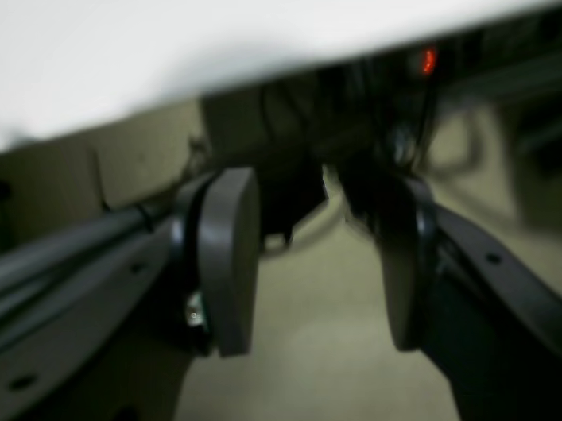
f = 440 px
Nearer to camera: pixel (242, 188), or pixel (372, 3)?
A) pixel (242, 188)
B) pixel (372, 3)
A) pixel (242, 188)

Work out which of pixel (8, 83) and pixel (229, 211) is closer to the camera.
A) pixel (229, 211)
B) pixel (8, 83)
A) pixel (229, 211)

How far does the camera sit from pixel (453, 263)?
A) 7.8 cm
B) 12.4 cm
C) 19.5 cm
A) 7.8 cm

